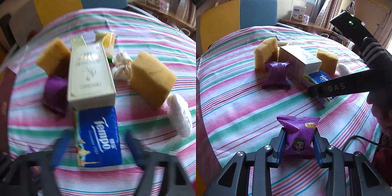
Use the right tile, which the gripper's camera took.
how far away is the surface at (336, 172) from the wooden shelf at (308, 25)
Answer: Approx. 103.8 centimetres.
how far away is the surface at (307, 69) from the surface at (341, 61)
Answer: Approx. 25.9 centimetres.
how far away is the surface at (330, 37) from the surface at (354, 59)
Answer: Approx. 141.1 centimetres.
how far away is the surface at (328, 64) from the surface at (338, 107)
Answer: Approx. 13.6 centimetres.
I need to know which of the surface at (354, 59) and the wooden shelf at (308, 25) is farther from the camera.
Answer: The wooden shelf at (308, 25).
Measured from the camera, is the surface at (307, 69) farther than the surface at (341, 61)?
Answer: Nope.
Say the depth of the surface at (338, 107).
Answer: Approx. 18.2 centimetres.
